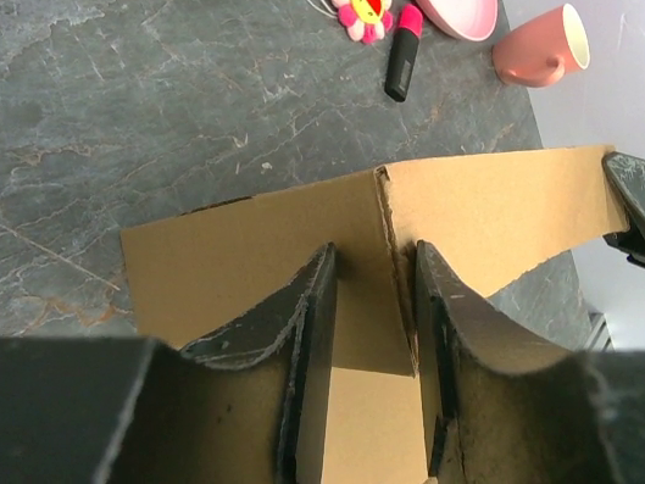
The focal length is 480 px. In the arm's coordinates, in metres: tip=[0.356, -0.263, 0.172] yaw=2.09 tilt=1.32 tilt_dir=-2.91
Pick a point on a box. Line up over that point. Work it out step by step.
Box: at (499, 212)
Going straight down, the gripper lands at: (374, 252)
Error right in the image ≈ 0.058 m
Error up in the image ≈ 0.022 m
Image right, in the arm's axes = (cos(yaw), sin(yaw)) = (cos(2.09), sin(2.09)) = (-0.496, 0.868)
Image up, in the arm's axes = (-sin(yaw), cos(yaw)) = (-0.868, -0.496)
Move = error right × image right + error up × image up = 0.058 × (-0.496, 0.868) + 0.022 × (-0.868, -0.496) = (-0.048, 0.039) m
Goal = tip + move = (0.356, -0.263) + (-0.048, 0.039) = (0.308, -0.224) m
Length of the move = √((-0.048)² + 0.039²) = 0.062 m
Lined up to begin with (within 0.02 m)? 0.062 ≥ 0.02, so no
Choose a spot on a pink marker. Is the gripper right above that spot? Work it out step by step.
Pink marker: at (406, 35)
Going straight down, the gripper lands at: (374, 252)
Error right in the image ≈ 0.197 m
Error up in the image ≈ 0.257 m
Image right, in the arm's axes = (cos(yaw), sin(yaw)) = (cos(2.09), sin(2.09)) = (-0.496, 0.868)
Image up, in the arm's axes = (-sin(yaw), cos(yaw)) = (-0.868, -0.496)
Move = error right × image right + error up × image up = 0.197 × (-0.496, 0.868) + 0.257 × (-0.868, -0.496) = (-0.321, 0.044) m
Goal = tip + move = (0.356, -0.263) + (-0.321, 0.044) = (0.035, -0.219) m
Length of the move = √((-0.321)² + 0.044²) = 0.324 m
Lined up (within 0.02 m)? 0.324 ≥ 0.02, so no
